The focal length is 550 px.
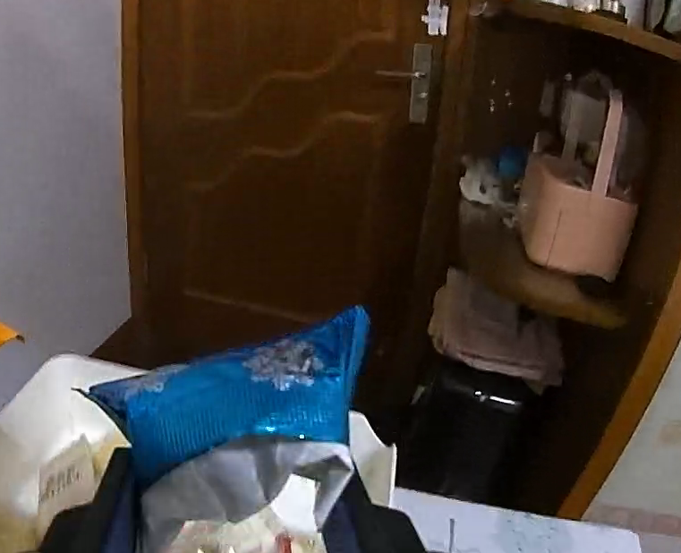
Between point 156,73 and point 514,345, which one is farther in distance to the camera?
point 156,73

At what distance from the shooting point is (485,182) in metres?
1.171

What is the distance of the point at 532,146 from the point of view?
1.232 metres

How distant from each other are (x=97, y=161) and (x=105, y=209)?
149mm

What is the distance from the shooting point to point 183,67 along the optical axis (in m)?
1.344

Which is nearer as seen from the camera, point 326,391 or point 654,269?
point 326,391

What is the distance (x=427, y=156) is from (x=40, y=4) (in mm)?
970

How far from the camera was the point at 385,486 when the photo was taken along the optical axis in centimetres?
38.8

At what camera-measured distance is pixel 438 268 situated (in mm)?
1415

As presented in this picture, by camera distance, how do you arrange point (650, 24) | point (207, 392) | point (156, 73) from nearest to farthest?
point (207, 392) → point (650, 24) → point (156, 73)

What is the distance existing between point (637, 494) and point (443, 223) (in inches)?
31.05

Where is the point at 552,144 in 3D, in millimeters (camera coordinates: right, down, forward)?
(510, -312, 1206)

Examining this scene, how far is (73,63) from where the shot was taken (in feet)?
3.739

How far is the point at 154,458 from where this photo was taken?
96 millimetres

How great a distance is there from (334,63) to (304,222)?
431mm

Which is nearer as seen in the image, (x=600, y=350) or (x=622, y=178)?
(x=622, y=178)

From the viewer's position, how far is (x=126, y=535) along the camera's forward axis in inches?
3.37

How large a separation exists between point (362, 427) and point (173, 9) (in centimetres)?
125.6

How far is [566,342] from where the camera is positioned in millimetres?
1076

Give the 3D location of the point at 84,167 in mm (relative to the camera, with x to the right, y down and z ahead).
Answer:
(-648, -293, 1285)

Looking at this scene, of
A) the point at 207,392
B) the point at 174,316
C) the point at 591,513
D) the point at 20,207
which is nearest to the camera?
the point at 207,392

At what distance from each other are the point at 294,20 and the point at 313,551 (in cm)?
120.7

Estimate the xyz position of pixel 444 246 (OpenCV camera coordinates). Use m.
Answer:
(0.267, -0.078, 1.387)
